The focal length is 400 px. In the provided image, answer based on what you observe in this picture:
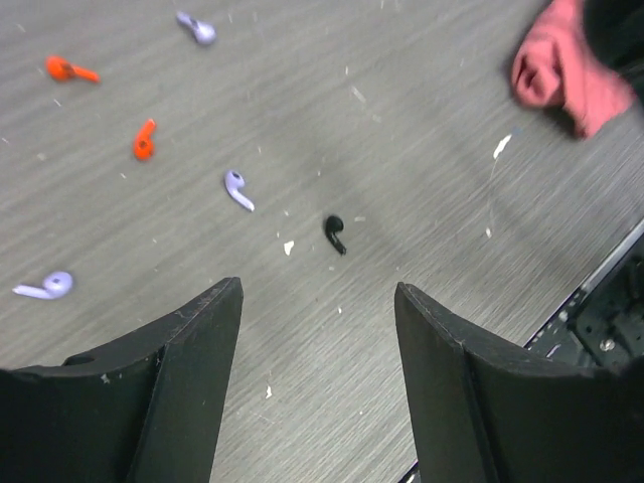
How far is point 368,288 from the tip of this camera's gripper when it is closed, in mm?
173

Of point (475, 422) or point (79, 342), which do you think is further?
point (79, 342)

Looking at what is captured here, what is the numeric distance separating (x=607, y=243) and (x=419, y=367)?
382mm

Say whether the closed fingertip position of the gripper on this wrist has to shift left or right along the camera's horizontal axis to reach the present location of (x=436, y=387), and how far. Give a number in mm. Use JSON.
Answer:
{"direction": "right", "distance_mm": 30}

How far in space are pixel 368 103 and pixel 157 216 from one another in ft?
0.667

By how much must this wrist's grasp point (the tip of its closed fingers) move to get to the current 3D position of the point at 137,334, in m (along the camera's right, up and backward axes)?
(-0.040, -0.004, 0.059)

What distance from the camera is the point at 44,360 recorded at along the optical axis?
24.9cm

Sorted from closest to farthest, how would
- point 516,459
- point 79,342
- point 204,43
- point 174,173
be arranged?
point 516,459, point 79,342, point 174,173, point 204,43

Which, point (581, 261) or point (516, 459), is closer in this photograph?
point (516, 459)

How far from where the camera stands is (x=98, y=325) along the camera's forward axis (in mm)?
261

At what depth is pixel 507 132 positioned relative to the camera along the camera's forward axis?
38.6 centimetres

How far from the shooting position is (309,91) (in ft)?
1.107

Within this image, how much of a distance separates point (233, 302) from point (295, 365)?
16.7 cm

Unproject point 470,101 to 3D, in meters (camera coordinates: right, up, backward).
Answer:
(0.144, 0.138, -0.382)

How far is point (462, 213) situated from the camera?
354 mm

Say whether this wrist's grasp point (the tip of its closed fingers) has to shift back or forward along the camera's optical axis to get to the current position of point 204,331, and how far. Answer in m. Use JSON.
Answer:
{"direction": "back", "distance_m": 0.046}

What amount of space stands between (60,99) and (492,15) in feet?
1.360

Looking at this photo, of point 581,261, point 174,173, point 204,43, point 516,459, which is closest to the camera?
point 516,459

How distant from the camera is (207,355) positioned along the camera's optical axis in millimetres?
106

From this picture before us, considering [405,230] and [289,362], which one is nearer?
[289,362]

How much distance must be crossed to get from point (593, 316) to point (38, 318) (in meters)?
0.445

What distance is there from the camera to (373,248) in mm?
325

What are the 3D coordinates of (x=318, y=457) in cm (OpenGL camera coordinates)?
(-0.3, -15.4, -28.1)

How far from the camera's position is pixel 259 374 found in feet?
0.925

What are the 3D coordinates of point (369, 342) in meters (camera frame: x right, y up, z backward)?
(0.037, -0.078, -0.308)

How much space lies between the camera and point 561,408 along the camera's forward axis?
4.9 centimetres

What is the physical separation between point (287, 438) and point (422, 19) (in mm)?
395
